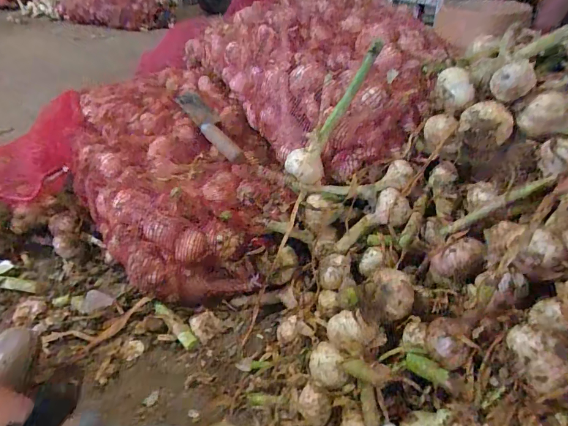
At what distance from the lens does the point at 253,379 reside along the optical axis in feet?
1.58

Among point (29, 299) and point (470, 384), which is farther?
point (29, 299)

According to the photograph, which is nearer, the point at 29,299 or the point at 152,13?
the point at 29,299

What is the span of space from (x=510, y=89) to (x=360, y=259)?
26.6cm

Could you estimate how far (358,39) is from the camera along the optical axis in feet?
1.99

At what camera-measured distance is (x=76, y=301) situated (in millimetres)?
584

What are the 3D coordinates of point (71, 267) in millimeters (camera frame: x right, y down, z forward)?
(-376, 96, 661)

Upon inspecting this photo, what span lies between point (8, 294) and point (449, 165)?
713 millimetres

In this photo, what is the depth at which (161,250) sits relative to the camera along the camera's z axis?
21.39 inches

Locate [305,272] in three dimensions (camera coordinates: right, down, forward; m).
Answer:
(0.032, 0.088, 0.559)

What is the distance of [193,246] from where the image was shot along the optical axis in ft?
1.71

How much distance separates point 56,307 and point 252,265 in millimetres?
321

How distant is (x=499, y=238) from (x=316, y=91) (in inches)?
12.48

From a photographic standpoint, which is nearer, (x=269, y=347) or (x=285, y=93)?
(x=269, y=347)

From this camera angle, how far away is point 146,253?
54.8 centimetres

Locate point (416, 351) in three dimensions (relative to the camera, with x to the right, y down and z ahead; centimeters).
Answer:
(14.6, 15.2, 41.2)

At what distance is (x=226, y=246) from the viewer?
0.52 meters

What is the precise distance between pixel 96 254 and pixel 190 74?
0.45 meters

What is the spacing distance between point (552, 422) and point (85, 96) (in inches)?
36.42

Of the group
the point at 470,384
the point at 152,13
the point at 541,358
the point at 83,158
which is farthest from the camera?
the point at 152,13

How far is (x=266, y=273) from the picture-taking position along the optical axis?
0.56m

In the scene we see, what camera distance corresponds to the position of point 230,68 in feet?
2.51

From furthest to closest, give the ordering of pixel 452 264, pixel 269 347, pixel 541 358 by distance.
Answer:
pixel 269 347
pixel 452 264
pixel 541 358
